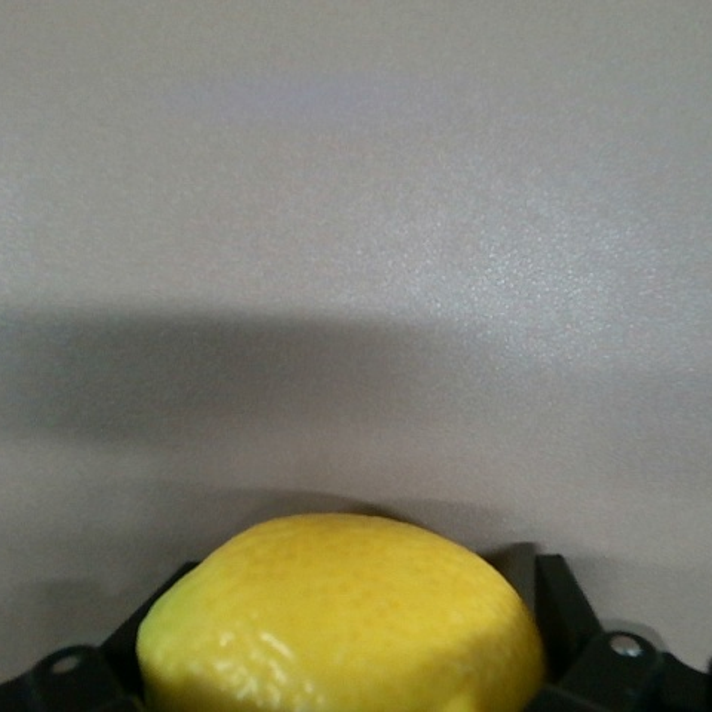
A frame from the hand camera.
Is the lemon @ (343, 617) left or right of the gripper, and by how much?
3 millimeters left.
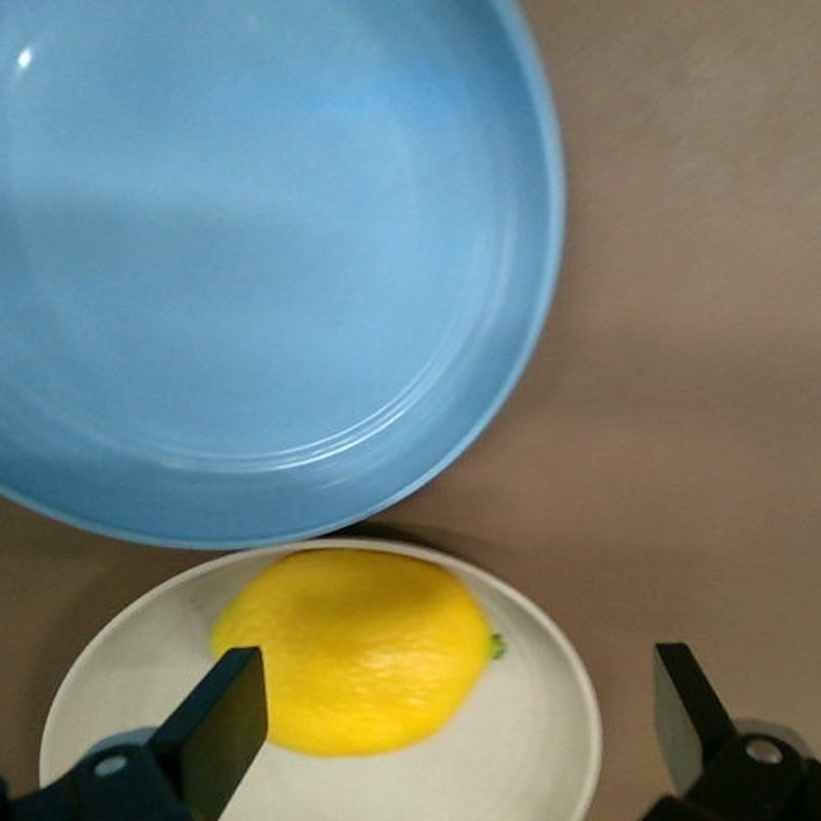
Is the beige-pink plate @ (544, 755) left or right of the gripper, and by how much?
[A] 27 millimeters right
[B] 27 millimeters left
A
